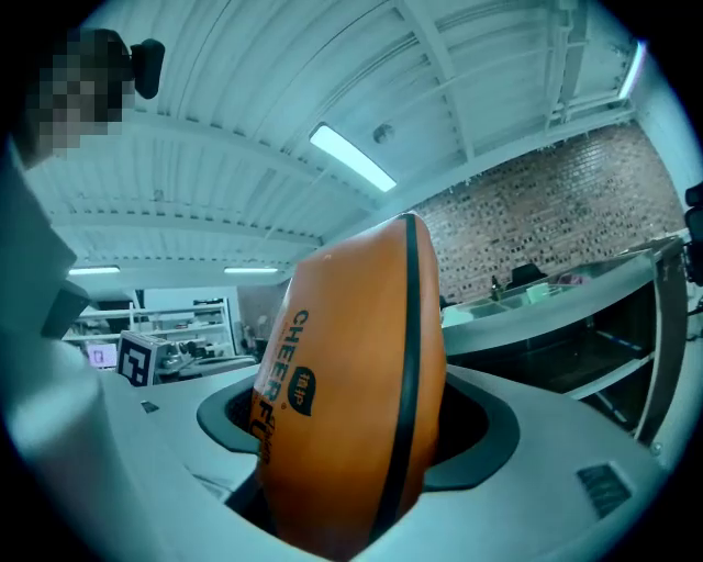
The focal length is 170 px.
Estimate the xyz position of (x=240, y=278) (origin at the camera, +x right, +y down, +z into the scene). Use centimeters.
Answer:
(-445.4, -58.7, 625.8)

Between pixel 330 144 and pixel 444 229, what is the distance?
2560 mm

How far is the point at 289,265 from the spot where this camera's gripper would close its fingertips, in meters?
7.170

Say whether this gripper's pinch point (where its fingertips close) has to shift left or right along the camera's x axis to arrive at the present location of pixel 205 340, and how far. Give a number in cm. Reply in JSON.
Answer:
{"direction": "left", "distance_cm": 470.0}

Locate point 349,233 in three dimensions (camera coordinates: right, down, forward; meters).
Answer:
(0.094, -1.676, 4.555)

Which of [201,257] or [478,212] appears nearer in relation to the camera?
[478,212]

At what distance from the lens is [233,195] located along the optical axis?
2666mm

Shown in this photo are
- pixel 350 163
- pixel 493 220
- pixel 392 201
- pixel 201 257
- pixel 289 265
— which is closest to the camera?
pixel 350 163

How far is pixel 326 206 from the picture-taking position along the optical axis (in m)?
3.895

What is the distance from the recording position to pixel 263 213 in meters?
3.483

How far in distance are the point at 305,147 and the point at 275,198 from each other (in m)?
1.373

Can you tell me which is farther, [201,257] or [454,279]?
[201,257]

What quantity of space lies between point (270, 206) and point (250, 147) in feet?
5.558

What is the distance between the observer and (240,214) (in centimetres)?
326.1

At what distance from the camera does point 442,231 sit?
2.921 metres

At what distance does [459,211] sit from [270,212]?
13.452 ft

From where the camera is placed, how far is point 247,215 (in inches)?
133.41

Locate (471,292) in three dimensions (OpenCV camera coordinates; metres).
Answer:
(2.293, 0.006, 2.623)

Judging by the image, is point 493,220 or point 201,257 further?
point 201,257

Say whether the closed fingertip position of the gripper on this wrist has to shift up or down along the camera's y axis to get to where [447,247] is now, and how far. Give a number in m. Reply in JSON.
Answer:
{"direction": "up", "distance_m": 0.919}

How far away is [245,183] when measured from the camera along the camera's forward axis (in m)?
2.499

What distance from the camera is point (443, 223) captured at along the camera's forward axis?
2.891 metres

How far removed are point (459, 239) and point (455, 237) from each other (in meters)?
0.096

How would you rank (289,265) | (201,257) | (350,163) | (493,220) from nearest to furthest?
(350,163) → (493,220) → (201,257) → (289,265)

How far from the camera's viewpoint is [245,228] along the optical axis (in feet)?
12.206

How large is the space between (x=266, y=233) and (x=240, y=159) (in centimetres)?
226.1

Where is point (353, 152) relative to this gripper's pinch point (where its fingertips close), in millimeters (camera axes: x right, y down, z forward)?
(89, -1781, 1583)
